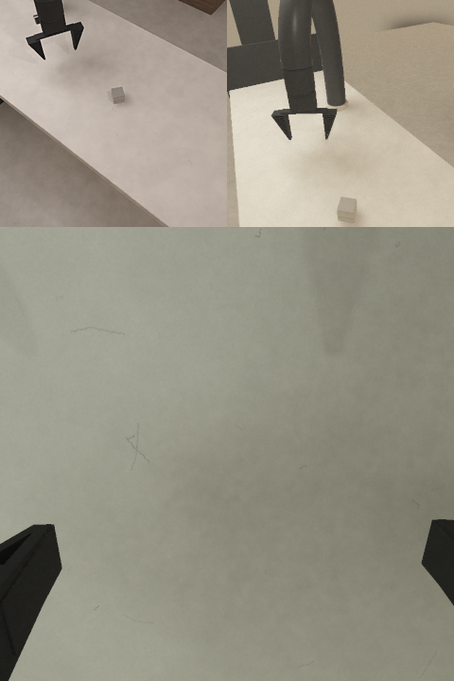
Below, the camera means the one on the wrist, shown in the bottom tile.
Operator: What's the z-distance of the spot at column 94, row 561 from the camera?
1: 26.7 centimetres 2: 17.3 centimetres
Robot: 2
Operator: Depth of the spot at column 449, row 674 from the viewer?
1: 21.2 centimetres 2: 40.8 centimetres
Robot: 1
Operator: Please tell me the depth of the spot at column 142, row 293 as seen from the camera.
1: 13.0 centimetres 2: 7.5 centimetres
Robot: 1
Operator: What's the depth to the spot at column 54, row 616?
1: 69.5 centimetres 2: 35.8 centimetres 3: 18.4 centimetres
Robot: 3
